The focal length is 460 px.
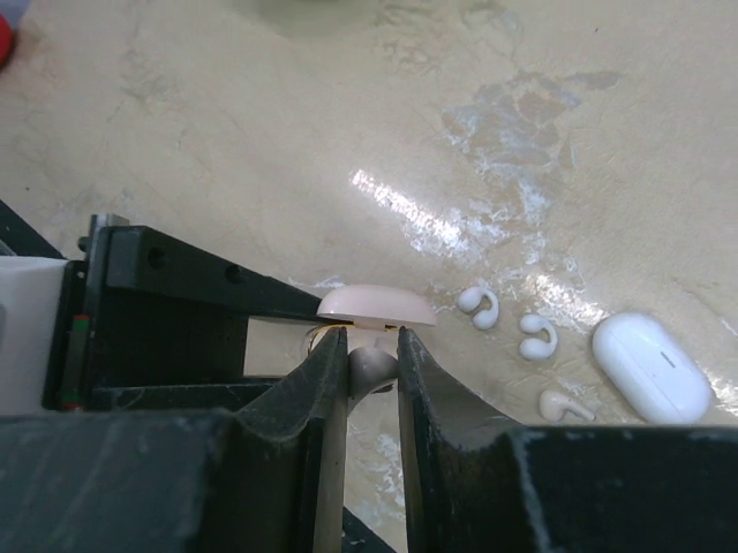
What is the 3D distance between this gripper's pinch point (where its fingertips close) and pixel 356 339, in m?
0.033

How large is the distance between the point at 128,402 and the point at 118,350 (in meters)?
0.020

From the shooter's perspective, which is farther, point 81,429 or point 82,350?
point 82,350

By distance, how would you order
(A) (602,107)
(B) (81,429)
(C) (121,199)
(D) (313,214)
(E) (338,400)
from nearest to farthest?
1. (B) (81,429)
2. (E) (338,400)
3. (A) (602,107)
4. (D) (313,214)
5. (C) (121,199)

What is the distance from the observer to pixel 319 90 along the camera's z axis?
14.00 inches

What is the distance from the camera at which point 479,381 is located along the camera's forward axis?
0.943 feet

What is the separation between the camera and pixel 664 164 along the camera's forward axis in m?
0.273

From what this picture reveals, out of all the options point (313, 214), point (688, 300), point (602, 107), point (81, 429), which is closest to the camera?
point (81, 429)

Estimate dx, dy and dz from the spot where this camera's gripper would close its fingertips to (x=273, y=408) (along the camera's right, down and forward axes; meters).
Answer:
(-0.017, 0.004, -0.069)

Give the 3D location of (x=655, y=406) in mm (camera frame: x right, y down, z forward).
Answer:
(146, 65, 237)

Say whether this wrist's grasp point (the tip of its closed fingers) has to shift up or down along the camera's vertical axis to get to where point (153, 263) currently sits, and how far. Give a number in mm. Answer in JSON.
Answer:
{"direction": "up", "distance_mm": 25}

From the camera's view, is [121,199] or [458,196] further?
[121,199]

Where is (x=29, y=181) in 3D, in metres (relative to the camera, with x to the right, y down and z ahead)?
(-0.345, -0.101, 0.443)

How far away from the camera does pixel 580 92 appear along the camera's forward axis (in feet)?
0.967

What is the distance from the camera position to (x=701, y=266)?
0.259 metres

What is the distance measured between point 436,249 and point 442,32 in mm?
163

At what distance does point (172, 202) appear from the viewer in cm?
38.4

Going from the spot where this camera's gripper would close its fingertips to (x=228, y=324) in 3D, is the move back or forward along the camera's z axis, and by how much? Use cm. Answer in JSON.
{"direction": "forward", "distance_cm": 5.9}

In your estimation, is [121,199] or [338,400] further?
[121,199]

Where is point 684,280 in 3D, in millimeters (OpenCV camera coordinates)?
(178, -2, 261)

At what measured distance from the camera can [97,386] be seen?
144mm

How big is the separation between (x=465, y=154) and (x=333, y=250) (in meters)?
0.114

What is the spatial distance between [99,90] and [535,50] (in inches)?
15.65

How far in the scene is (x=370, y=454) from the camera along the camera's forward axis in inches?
11.87

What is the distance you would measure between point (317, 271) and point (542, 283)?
0.510 feet

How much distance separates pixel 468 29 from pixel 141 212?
30.6 centimetres

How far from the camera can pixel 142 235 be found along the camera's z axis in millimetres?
149
